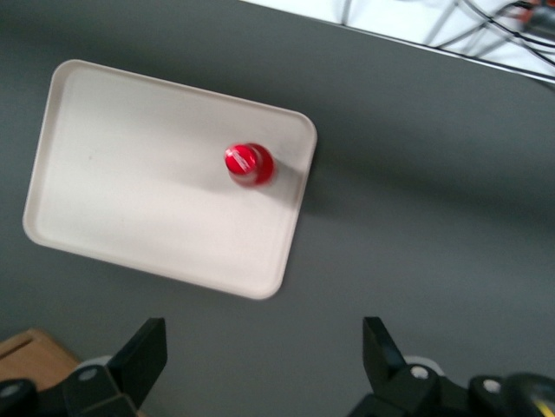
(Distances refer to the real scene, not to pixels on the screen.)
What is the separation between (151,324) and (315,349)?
15.80 inches

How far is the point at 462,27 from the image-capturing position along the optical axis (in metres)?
0.47

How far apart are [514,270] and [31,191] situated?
70.3cm

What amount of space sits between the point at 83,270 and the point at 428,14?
61.5 centimetres

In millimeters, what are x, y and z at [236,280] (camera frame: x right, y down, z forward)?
(-65, 102, 479)

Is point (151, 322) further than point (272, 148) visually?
No

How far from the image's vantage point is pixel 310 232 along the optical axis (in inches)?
18.82

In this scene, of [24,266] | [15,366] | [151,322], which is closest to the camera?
[151,322]

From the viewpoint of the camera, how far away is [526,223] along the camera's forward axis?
47.6 centimetres

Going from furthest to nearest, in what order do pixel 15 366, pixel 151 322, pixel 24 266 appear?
pixel 24 266 > pixel 15 366 > pixel 151 322

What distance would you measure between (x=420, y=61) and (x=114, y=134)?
17.49 inches

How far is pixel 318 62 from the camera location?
46.6cm

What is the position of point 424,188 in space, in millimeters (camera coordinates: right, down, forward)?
(203, -29, 474)

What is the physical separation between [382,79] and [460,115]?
0.12 meters

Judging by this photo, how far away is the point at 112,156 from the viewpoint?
0.47 m

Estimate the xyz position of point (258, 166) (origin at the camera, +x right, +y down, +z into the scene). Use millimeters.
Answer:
(-21, -39, 308)

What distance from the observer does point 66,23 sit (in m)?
0.47

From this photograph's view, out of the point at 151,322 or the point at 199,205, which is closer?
the point at 151,322

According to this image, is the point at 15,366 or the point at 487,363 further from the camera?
the point at 487,363

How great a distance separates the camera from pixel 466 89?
1.533 ft

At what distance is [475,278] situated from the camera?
0.48 meters

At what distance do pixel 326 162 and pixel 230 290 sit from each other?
0.23 meters

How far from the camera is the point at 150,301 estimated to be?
484 mm
